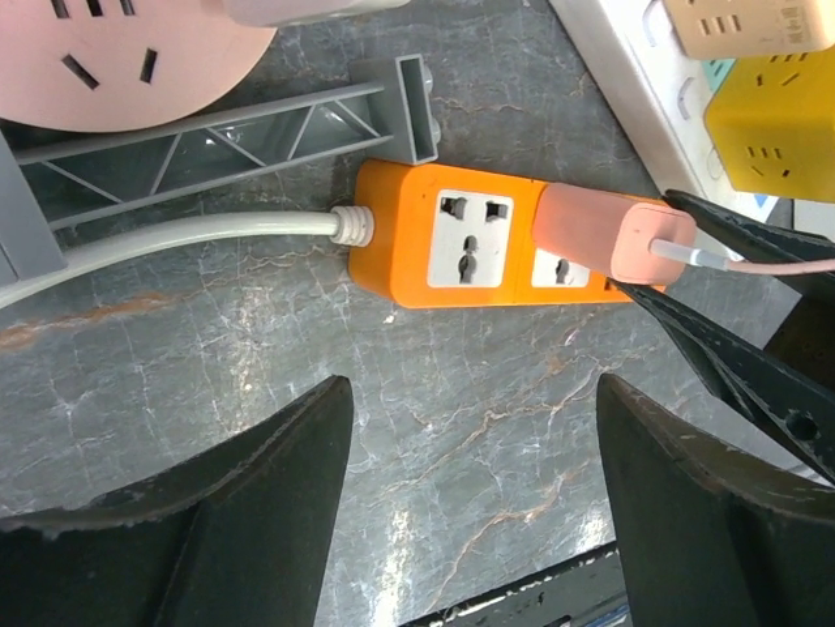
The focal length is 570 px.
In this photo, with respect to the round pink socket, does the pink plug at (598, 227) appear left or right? right
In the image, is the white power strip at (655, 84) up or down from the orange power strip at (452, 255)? up
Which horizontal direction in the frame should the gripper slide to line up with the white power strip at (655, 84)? right
